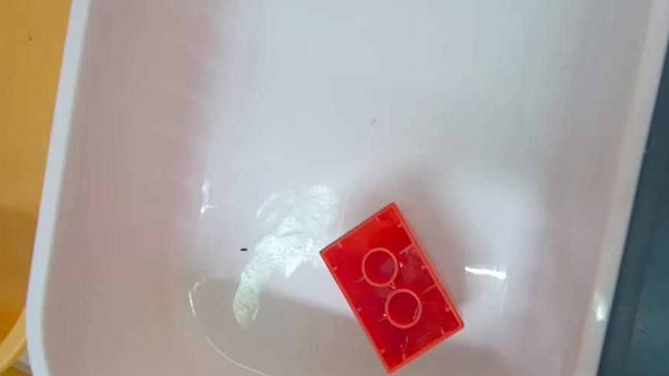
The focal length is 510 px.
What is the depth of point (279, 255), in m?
0.209
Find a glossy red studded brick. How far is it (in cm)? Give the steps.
Position in the image: (393, 286)
Edge pixels: (356, 226), (428, 351)
Size in the image = √((428 − 356)² + (351 − 226)²) = 144 px
True size ≈ 4.8 cm
Depth = focal length × true size ÷ size in the image = 510 × 4.8 ÷ 144 = 17.0 cm
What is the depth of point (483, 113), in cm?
19.6
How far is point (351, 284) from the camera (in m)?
0.182
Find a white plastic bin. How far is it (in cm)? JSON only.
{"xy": [142, 347], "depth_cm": 18.9}
